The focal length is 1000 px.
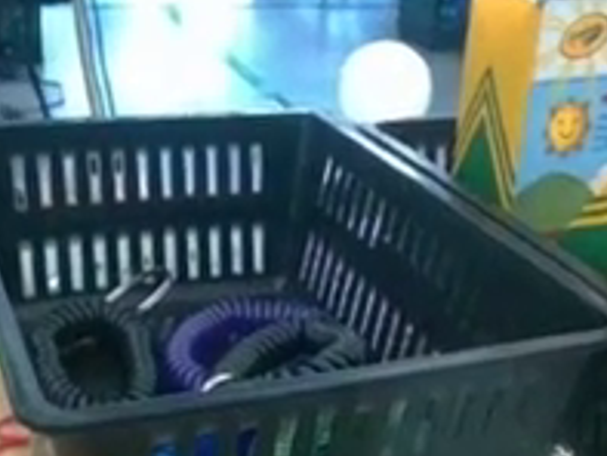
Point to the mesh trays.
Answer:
[275, 349]

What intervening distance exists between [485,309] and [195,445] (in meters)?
0.088

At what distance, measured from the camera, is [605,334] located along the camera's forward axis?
17.7 cm

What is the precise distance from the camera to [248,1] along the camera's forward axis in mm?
5284

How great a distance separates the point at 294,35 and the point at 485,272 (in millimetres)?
4624

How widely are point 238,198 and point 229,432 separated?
15.2 centimetres

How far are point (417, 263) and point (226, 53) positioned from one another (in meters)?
4.274

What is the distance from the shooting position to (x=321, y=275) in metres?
0.296

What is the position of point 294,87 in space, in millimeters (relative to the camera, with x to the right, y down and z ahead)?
(-32, -526, 3949)

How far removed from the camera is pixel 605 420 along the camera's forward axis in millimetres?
209

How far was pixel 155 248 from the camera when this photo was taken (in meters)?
0.293

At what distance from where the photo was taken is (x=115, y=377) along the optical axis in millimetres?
251

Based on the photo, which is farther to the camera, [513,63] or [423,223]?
[513,63]

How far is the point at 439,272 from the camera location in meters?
0.238

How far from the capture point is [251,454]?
15.9cm

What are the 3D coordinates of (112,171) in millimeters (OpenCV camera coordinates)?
(-53, -15, 286)

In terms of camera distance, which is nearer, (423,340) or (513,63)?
(423,340)
